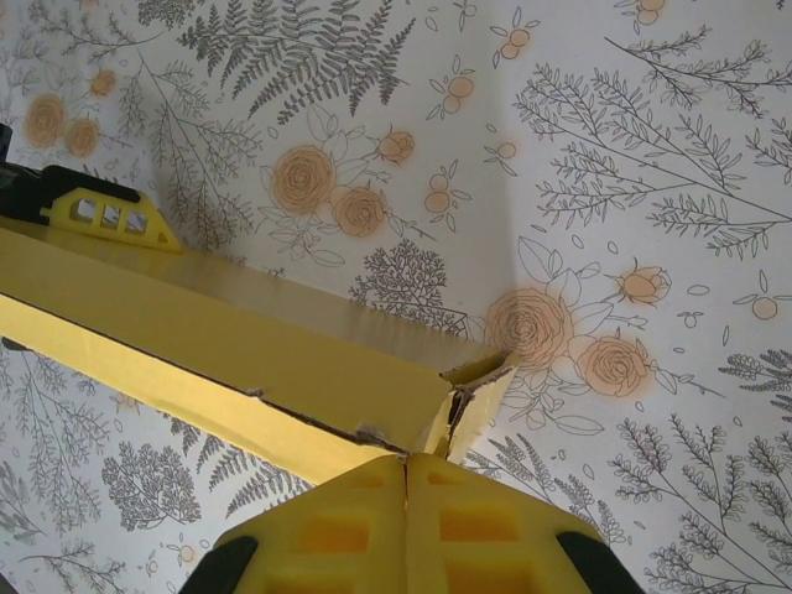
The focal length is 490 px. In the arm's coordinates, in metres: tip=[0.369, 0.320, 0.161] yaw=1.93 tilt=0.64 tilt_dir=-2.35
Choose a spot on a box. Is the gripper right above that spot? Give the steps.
Box: pixel (319, 383)
Going straight down, the gripper lands at: (493, 408)
Error right in the image ≈ -0.018 m
Error up in the image ≈ 0.018 m
Image right, in the arm's axes = (cos(yaw), sin(yaw)) = (cos(1.93), sin(1.93)) = (-0.352, 0.936)
Image up, in the arm's axes = (-sin(yaw), cos(yaw)) = (-0.936, -0.352)
Move = error right · image right + error up · image up = -0.018 · (-0.352, 0.936) + 0.018 · (-0.936, -0.352) = (-0.011, -0.023) m
Target = tip + move = (0.369, 0.320) + (-0.011, -0.023) = (0.358, 0.297) m
Length of the move = √((-0.011)² + (-0.023)²) = 0.025 m
Lined up (within 0.02 m)? 0.025 ≥ 0.02, so no
